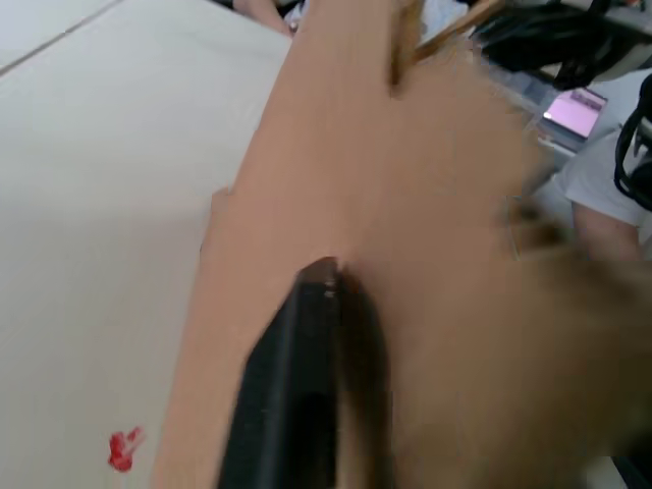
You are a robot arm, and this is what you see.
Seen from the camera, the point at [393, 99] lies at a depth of 82 mm.
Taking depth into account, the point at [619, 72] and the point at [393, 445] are 274 mm apart.
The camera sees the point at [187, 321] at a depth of 177 mm.
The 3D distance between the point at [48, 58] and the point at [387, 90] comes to 297 mm.
